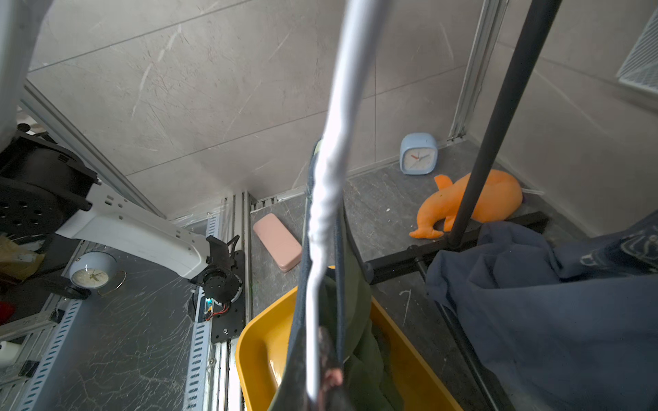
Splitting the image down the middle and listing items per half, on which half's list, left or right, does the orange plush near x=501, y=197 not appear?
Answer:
left
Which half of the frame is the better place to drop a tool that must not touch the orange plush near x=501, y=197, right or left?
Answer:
left
